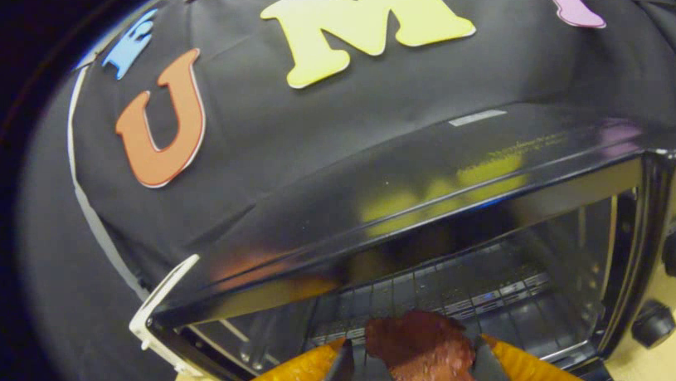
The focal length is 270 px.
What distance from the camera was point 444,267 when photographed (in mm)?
255

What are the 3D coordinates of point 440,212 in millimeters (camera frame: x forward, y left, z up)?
(75, -30, -7)

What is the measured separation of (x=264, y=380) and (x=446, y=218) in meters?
0.11

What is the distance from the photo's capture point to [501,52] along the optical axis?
37.2 cm

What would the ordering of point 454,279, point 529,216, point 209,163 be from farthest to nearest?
point 209,163
point 454,279
point 529,216

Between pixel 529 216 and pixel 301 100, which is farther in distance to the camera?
pixel 301 100

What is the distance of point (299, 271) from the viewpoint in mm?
88

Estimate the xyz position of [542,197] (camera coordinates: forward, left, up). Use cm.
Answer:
(6.3, -6.0, 0.0)

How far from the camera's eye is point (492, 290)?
18.9cm

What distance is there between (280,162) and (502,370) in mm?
487

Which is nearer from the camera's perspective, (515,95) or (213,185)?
(515,95)

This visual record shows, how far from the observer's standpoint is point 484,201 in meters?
0.07

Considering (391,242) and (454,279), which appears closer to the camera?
(391,242)

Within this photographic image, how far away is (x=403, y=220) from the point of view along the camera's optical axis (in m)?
0.08

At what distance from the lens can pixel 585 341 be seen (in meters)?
0.09

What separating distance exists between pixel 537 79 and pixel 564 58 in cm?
10.9

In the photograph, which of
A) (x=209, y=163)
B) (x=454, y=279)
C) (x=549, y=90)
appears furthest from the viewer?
(x=209, y=163)

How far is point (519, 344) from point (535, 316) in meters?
0.03

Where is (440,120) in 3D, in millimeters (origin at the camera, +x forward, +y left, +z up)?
(430, -169, 146)

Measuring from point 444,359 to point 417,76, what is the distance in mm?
470

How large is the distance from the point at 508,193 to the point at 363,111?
0.42 meters

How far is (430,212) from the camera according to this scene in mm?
78

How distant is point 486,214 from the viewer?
2.70 inches
